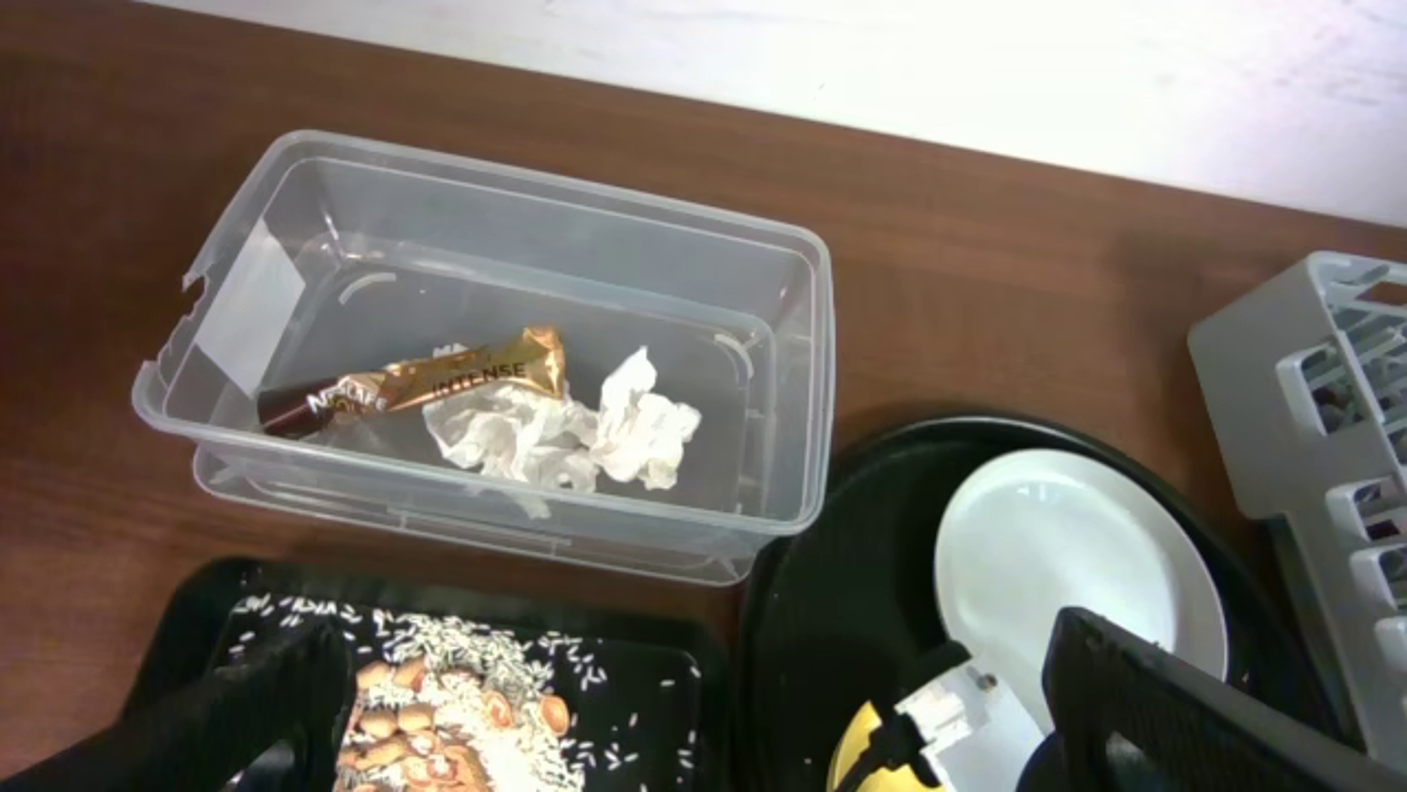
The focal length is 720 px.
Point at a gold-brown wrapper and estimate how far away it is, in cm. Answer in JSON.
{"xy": [412, 383], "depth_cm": 40.7}
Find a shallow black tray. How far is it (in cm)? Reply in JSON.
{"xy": [843, 623], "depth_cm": 42.0}
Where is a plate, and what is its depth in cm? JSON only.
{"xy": [1058, 537], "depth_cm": 46.5}
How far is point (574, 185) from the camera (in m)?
0.418
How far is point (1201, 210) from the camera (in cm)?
65.7
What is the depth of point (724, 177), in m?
0.574
